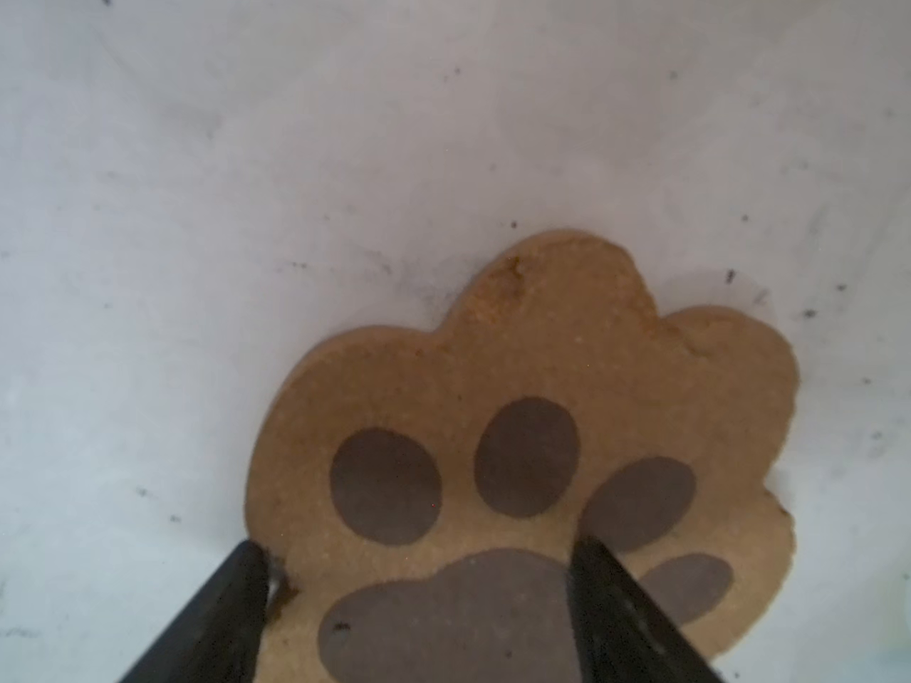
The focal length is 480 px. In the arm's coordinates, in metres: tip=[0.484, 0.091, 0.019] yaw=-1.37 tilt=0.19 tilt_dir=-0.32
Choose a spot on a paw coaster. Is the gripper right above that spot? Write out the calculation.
Paw coaster: pixel (533, 358)
Spot straight below the gripper: (413, 567)
Gap right in the image ≈ 0.021 m
Gap up in the image ≈ 0.042 m
Image right, in the arm's axes = (cos(yaw), sin(yaw)) = (cos(-1.37), sin(-1.37)) = (0.199, -0.980)
Image up, in the arm's axes = (-sin(yaw), cos(yaw)) = (0.980, 0.199)
Move = gap right × image right + gap up × image up = 0.021 × (0.199, -0.980) + 0.042 × (0.980, 0.199) = (0.045, -0.012) m
New position = tip + move = (0.484, 0.091) + (0.045, -0.012) = (0.529, 0.079) m
Distance to move = √(0.045² + (-0.012)²) = 0.047 m
Lined up (within 0.02 m)? 0.047 ≥ 0.02, so no
